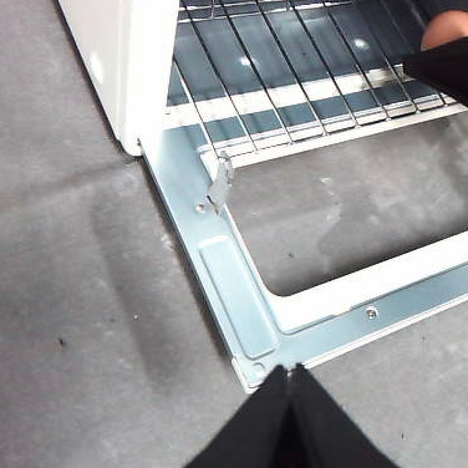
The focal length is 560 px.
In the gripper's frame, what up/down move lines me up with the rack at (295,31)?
It's 2.8 inches up.
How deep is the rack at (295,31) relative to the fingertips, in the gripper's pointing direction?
14.7 inches in the pointing direction.
